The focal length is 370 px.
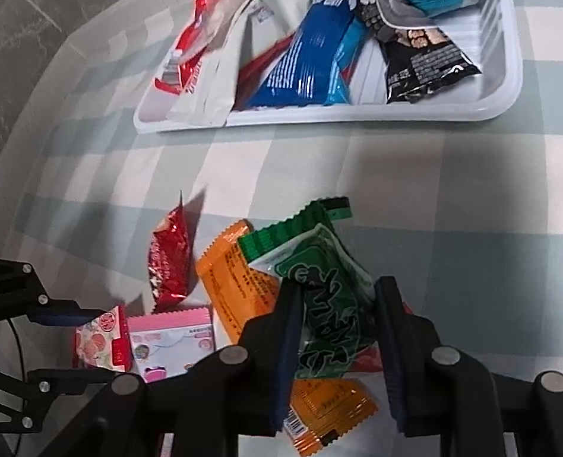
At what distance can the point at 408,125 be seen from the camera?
17.7cm

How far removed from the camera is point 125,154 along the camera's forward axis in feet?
1.015

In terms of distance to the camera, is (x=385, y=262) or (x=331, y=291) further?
(x=385, y=262)

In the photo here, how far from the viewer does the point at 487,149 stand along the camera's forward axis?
15.1 cm

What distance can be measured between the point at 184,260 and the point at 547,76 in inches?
9.21

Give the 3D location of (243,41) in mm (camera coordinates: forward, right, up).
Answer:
(210, -28, 118)

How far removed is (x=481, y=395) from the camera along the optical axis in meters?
0.060

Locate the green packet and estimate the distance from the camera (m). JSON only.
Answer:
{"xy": [329, 294], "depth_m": 0.113}

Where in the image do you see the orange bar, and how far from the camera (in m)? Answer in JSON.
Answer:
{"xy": [240, 288], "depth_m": 0.182}

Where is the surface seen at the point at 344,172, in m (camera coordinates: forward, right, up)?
(0.188, 0.033, 0.030)

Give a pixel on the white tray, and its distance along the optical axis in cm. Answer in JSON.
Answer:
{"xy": [505, 91], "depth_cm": 12.5}

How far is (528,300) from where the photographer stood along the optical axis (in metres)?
0.122

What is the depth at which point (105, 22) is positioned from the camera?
0.421 metres

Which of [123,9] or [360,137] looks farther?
[123,9]

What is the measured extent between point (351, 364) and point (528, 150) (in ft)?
0.415

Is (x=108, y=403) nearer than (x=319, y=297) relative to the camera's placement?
Yes

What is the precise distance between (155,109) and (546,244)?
0.935ft

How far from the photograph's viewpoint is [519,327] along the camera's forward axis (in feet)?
0.397

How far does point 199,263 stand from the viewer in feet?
0.700

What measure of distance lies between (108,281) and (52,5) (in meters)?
0.473
